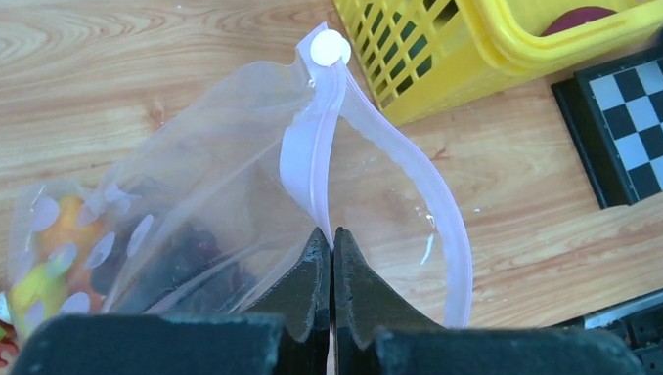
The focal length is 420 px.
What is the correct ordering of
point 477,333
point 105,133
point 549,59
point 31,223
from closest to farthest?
1. point 477,333
2. point 549,59
3. point 31,223
4. point 105,133

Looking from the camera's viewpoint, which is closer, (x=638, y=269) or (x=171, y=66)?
(x=171, y=66)

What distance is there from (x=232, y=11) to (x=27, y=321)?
323mm

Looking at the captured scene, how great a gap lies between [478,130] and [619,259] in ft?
0.728

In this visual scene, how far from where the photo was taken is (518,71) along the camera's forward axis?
21.0 cm

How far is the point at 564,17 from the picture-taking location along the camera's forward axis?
481mm

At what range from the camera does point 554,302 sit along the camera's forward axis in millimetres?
447

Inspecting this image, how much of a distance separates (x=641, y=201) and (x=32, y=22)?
670 mm

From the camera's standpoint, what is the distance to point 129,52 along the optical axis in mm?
395

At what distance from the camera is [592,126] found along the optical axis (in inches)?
18.12

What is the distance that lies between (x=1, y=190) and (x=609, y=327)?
2.005 ft

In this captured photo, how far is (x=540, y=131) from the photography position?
1.570ft

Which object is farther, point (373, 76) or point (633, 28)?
point (373, 76)

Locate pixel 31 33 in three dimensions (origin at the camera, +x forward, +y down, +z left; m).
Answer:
(0.379, -0.138, 0.269)

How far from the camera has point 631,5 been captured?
0.521m

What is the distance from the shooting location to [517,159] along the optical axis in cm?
46.6

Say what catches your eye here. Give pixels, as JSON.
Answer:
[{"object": "zip-top bag", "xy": [198, 185]}]

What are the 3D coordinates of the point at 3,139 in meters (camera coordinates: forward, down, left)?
(0.360, -0.041, 0.280)
